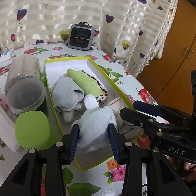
Along the optical axis, the box at (105,75) lies beyond the white glove at (96,120) by 142 millimetres.
Measured from the camera, pixel (135,33) is 538 millimetres away.
As far as I can tell, pixel (138,85) is 327 millimetres from the camera.
In this image, the depth of pixel (125,47) is roughly 611 millimetres.
